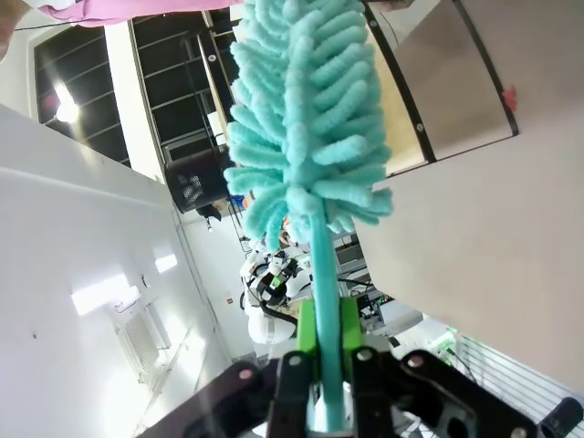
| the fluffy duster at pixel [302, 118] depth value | 0.121 m. |
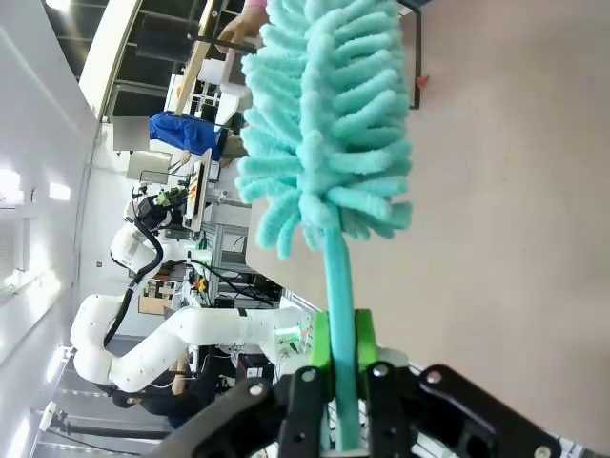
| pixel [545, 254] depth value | 0.303 m. |
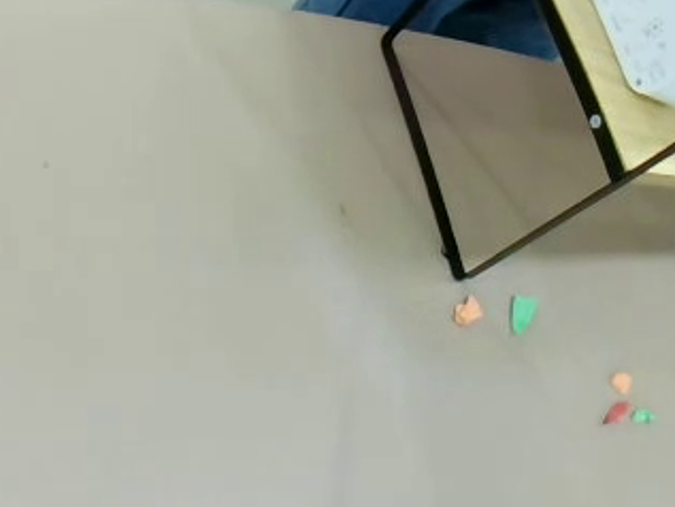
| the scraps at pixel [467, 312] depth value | 0.557 m. |
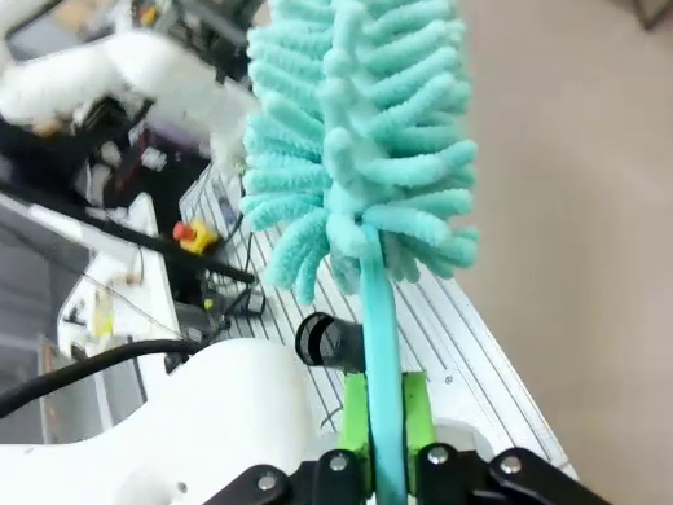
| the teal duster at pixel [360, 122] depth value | 0.126 m. |
